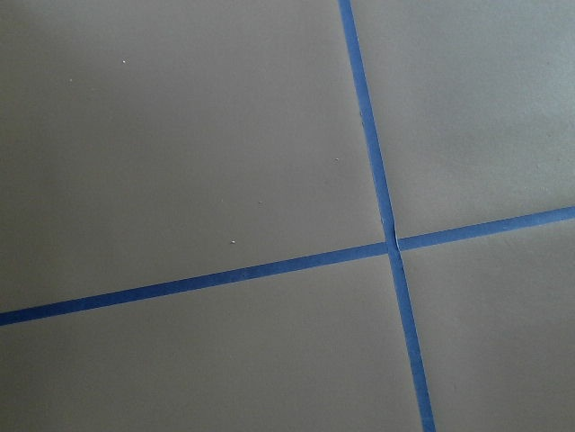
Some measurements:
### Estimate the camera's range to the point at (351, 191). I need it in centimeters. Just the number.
34.8

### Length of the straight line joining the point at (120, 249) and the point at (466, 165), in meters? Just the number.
0.293

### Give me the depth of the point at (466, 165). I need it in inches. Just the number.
13.7

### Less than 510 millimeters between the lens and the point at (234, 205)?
yes

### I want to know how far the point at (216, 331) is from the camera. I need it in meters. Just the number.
0.343

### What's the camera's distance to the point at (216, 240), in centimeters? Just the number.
34.7

